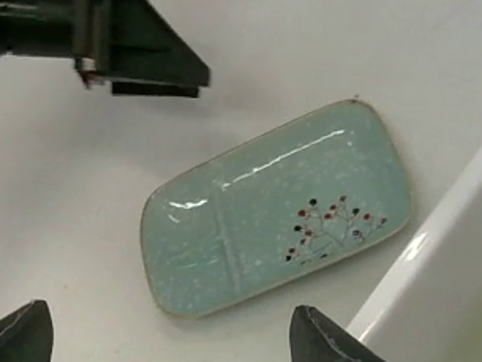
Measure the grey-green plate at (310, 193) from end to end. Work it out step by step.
Real size ≈ 21.6 cm
Edge pixels: (145, 268), (397, 153)
Size in the image = √((397 − 145)² + (268 − 153)²) = 277 px
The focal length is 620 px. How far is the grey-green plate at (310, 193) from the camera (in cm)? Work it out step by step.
Depth = focal length × real size ÷ size in the image = 620 × 21.6 ÷ 277 = 48.3 cm
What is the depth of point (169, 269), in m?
0.509
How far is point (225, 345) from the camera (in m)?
0.477
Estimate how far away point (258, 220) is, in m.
0.497
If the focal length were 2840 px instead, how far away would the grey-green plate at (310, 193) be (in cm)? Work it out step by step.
Depth = focal length × real size ÷ size in the image = 2840 × 21.6 ÷ 277 = 221.5 cm
